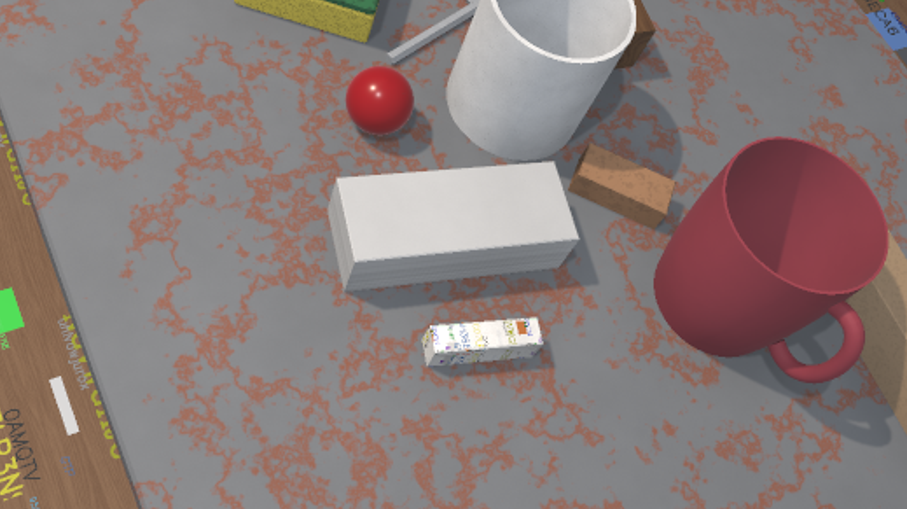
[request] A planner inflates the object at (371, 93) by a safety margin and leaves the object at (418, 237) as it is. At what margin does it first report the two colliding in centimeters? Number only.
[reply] 3.9
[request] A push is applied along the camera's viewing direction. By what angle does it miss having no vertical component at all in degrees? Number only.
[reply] 59
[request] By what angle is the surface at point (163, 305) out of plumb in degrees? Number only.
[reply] 90
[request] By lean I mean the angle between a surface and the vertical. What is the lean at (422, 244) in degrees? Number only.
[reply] 89
